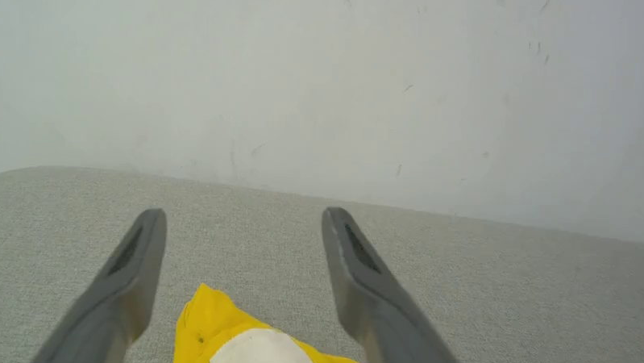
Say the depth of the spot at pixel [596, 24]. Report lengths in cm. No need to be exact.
56

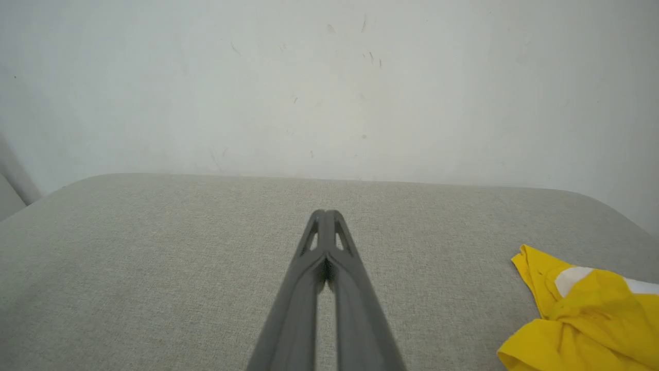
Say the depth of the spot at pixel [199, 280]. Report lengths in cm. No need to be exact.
27

